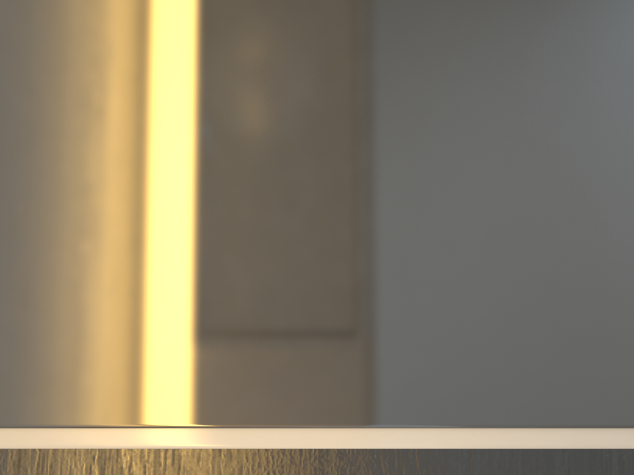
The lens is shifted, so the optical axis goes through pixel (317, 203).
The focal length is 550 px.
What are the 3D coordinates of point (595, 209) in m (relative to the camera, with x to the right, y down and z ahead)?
(0.13, 0.00, 0.25)

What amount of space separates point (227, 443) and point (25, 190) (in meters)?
0.15

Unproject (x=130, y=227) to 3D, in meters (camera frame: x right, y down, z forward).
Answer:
(-0.08, 0.01, 0.25)

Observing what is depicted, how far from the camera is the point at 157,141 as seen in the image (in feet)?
0.81

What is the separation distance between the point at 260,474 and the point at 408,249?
0.39 feet

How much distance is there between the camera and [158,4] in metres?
0.25

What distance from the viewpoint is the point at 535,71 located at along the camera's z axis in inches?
9.8

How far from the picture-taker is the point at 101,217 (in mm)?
246

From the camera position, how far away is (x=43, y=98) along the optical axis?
25 centimetres

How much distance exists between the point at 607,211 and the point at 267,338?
163 mm

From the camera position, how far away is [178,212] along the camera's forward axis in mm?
246

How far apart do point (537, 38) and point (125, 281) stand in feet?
0.71

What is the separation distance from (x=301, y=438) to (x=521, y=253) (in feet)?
0.42

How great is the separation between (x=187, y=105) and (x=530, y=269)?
6.7 inches

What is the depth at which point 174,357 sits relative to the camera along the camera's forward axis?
24 cm

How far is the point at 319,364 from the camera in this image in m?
0.24

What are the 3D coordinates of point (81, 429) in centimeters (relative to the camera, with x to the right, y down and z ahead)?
(-10, 10, 24)

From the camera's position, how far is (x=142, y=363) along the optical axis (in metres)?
0.24
